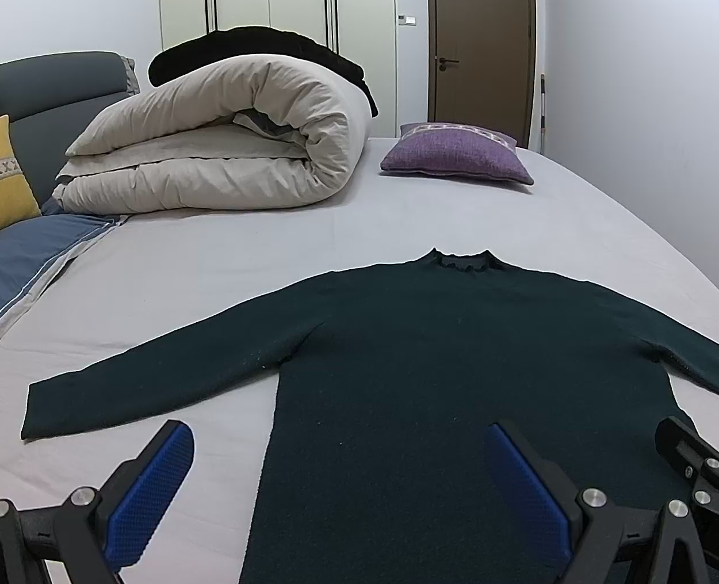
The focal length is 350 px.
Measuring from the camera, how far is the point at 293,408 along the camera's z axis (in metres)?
0.304

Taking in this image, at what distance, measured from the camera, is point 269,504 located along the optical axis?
0.222 m

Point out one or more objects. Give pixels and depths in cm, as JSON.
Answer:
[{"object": "dark green long-sleeved sweater", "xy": [427, 357], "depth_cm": 35.7}, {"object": "rolled cream duvet", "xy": [220, 145], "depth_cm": 78.0}, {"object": "purple cushion", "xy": [457, 156], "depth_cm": 95.6}, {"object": "pale grey sheet", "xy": [198, 288], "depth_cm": 49.4}]

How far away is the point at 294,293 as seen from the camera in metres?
0.466

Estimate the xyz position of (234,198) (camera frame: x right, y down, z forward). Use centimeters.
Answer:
(-27.7, -21.4, 75.3)

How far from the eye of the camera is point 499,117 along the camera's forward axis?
2.519 m

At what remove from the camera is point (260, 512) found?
0.216 meters

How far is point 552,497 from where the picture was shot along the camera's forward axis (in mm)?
71

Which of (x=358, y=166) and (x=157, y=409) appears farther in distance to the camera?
(x=358, y=166)

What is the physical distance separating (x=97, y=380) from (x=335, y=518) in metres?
0.314

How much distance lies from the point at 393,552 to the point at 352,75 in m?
1.277

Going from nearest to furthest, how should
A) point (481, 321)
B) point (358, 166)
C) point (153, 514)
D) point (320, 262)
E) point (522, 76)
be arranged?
point (153, 514) < point (481, 321) < point (320, 262) < point (358, 166) < point (522, 76)

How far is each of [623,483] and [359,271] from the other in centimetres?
42.4

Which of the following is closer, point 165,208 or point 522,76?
point 165,208

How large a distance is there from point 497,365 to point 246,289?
346mm

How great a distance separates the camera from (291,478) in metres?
0.242

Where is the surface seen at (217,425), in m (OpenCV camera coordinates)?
(-0.127, 0.118, 0.285)

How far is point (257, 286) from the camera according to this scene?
49.4 centimetres
